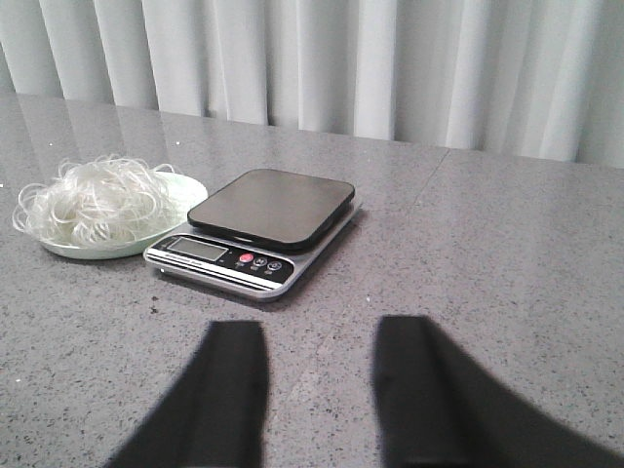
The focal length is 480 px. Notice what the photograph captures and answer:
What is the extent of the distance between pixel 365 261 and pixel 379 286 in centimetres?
4.0

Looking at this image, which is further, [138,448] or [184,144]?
[184,144]

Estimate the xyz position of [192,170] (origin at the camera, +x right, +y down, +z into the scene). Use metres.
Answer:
(-0.161, -0.072, 0.662)

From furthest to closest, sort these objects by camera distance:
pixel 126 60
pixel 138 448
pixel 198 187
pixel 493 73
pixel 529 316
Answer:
1. pixel 126 60
2. pixel 493 73
3. pixel 198 187
4. pixel 529 316
5. pixel 138 448

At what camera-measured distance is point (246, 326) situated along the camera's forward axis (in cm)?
13.2

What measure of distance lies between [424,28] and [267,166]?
0.308 m

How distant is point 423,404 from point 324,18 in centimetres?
74.5

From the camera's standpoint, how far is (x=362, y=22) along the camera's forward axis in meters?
0.727

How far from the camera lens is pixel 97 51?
100.9 centimetres

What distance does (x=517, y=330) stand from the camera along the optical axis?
374 mm

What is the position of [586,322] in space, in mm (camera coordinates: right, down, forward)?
(218, 78, 380)

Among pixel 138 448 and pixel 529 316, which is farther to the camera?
pixel 529 316

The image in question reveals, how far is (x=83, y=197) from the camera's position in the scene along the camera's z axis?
452mm

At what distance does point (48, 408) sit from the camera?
317mm

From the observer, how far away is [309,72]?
2.585 feet

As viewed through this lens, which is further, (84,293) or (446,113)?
(446,113)

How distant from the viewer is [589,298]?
1.332 ft

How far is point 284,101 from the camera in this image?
2.810 ft

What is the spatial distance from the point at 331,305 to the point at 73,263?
0.840 ft

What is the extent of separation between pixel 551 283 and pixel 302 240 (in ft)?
0.728

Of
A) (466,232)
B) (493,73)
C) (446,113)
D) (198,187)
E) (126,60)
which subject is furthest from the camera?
(126,60)

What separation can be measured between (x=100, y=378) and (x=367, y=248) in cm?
26.2

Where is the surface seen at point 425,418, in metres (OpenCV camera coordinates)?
(0.022, 0.037, 0.092)
